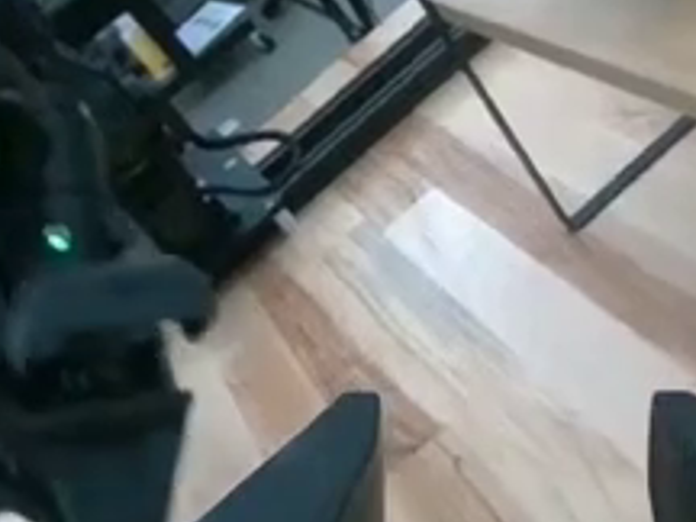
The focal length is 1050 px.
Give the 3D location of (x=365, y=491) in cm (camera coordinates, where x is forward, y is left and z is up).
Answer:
(8.7, -0.2, -1.9)

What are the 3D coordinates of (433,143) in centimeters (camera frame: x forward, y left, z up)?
(69.6, -5.8, 7.8)

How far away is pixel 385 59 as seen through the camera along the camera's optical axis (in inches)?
31.64

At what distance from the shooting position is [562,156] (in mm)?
591

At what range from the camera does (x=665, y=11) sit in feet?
1.073

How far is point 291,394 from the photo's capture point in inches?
23.22

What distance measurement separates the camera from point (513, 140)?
585mm

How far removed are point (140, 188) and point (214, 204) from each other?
0.055 m

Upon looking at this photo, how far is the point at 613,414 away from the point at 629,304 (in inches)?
2.45

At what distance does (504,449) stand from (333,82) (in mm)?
448

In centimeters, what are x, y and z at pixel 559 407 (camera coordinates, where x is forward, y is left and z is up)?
(45.3, -9.3, -6.4)

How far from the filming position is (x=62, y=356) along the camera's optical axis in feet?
1.023

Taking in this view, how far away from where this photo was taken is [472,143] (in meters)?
0.665

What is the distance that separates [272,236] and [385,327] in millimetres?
190

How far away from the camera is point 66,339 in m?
0.304

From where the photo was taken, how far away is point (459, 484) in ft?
1.499
